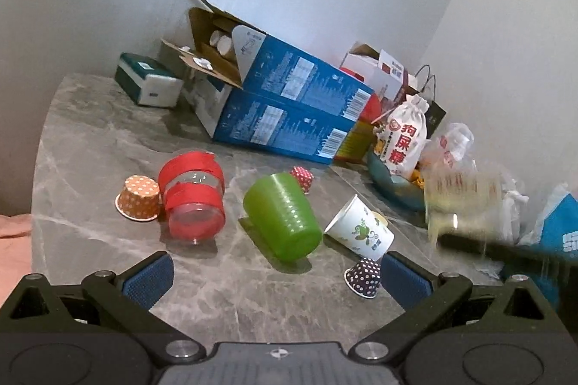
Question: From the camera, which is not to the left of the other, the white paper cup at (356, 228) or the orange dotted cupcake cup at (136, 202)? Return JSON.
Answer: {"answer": "the white paper cup"}

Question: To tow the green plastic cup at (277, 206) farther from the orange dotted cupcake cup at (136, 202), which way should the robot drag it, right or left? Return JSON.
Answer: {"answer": "right"}

